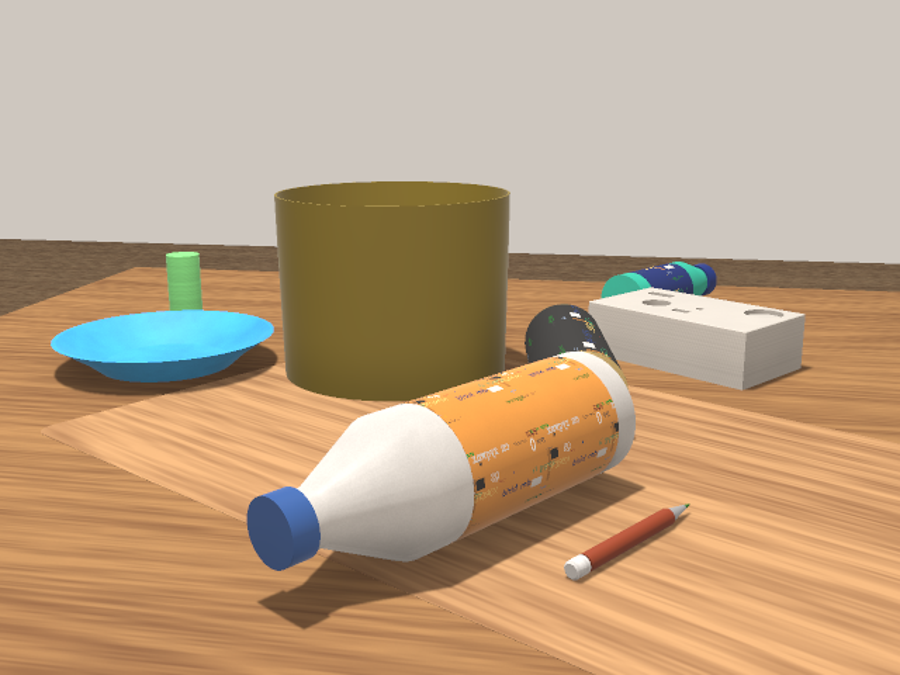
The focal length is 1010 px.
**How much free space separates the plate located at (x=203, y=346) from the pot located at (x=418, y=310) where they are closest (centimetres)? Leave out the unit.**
1.2

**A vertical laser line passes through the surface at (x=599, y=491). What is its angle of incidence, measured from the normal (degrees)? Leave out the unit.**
0

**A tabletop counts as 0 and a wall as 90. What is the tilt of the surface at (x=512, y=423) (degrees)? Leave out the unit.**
49

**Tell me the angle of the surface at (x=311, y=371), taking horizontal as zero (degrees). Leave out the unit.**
89

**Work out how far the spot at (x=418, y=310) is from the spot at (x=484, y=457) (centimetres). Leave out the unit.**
22.7

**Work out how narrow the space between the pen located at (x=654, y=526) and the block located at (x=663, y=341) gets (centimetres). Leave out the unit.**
21.5

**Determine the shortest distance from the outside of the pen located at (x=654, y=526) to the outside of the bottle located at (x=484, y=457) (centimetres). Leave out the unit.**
3.9

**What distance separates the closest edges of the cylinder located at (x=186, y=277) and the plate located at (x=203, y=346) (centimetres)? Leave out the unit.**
0.7

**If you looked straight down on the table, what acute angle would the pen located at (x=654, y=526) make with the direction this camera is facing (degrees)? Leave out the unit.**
44

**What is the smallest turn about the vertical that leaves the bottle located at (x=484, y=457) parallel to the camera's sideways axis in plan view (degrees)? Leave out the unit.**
46

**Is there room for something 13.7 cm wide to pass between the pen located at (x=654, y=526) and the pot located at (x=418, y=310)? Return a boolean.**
True

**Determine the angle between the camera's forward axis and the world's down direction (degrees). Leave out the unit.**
76

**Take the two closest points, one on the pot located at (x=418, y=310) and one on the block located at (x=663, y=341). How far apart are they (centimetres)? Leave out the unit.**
7.1

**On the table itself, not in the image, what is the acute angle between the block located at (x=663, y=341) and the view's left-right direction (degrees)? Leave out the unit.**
47

